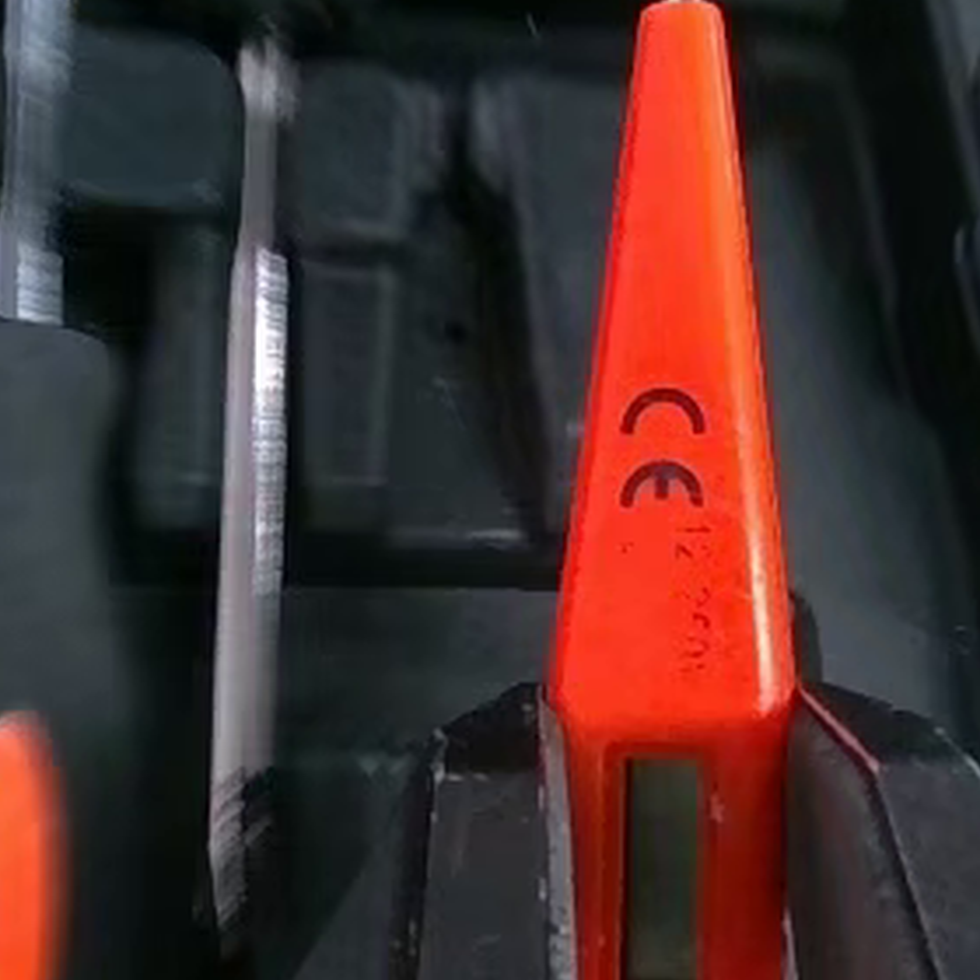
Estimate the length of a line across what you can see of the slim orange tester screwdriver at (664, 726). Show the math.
True size ≈ 1.6 cm
Edge pixels: (547, 723), (785, 730)
Apparent size = sqrt((785 - 547)^2 + (730 - 723)^2) = 238 px
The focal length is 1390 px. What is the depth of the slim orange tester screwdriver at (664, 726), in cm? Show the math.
Distance = focal length * true size / apparent size = 1390 * 1.6 / 238 = 9.3 cm
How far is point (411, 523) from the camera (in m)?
0.138
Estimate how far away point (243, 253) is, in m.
0.137
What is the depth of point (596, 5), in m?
0.164
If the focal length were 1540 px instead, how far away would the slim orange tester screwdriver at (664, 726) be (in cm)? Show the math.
Distance = focal length * true size / apparent size = 1540 * 1.6 / 238 = 10.4 cm
